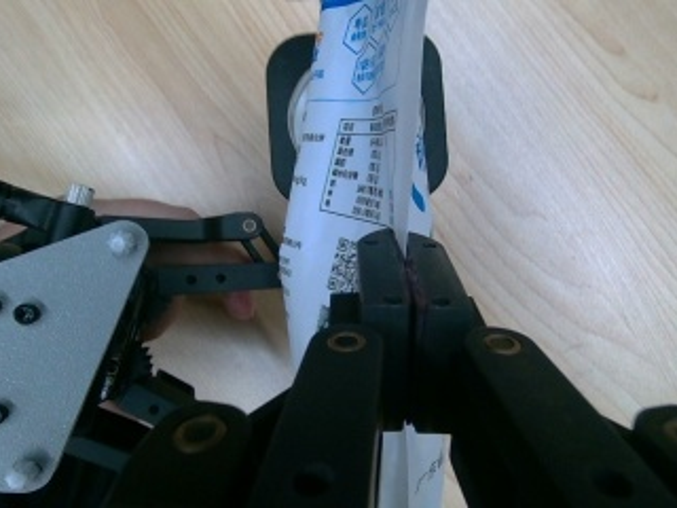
The distance separating the white-and-blue printed plastic pouch at <360, 128> and point <199, 159> is roughly 17 centimeters.
Judging by eye, the white-and-blue printed plastic pouch at <360, 128> is 13 centimeters from the camera.
From the camera's viewpoint, the farther of point <22, 168> and point <409, 166> is point <22, 168>.
From where the picture was taken, point <100, 291> is about 11 centimeters away.
The 3D distance between point <22, 168> and point <185, 24> comes to 13 centimeters.
From the lens, point <254, 343> is about 28 centimeters away.
The Euclidean distance from point <254, 343> to point <409, 166> measures 20 centimeters.
